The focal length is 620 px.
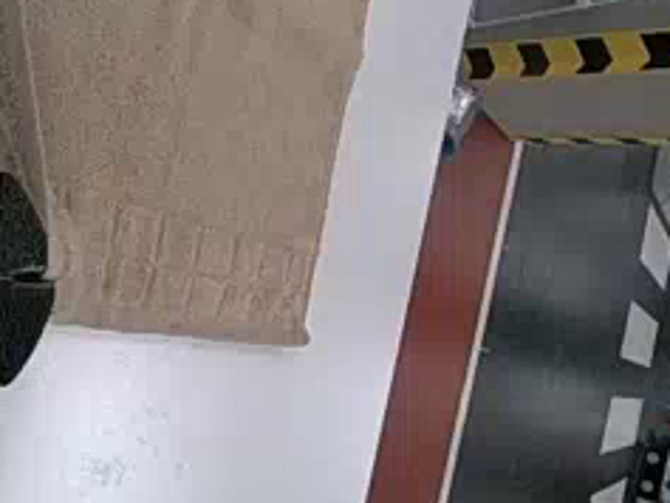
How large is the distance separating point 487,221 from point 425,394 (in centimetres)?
86.8

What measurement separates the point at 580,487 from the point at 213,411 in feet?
19.981

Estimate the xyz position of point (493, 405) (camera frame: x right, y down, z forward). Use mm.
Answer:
(841, 835, 3412)

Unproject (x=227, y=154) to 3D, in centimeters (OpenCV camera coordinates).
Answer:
(-6.7, -6.0, 37.7)

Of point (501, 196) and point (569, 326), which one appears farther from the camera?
point (569, 326)

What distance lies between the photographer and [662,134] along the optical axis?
262.1 cm

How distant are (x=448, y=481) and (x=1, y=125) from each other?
3.066 meters

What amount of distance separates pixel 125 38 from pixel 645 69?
211.8cm

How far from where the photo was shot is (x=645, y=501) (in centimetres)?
842.3

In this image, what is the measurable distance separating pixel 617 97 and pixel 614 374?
445.9 centimetres

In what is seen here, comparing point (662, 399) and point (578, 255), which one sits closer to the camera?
point (578, 255)

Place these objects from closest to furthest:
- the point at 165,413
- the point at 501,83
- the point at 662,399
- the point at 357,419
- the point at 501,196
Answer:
the point at 165,413, the point at 357,419, the point at 501,83, the point at 501,196, the point at 662,399

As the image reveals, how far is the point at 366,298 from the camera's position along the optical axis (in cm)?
54.1

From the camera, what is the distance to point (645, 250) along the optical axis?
6.574m

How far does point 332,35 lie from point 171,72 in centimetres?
15.4

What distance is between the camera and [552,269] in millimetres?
3955

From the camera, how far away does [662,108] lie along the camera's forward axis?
238.4 centimetres

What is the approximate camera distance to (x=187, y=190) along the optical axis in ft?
1.162

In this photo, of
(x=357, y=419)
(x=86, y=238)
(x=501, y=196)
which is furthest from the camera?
(x=501, y=196)

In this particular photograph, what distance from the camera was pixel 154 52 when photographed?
32.3 cm

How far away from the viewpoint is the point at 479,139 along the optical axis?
2.753 metres

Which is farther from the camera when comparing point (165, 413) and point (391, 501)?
point (391, 501)

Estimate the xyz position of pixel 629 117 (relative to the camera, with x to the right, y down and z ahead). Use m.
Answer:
(1.112, -0.512, 2.517)
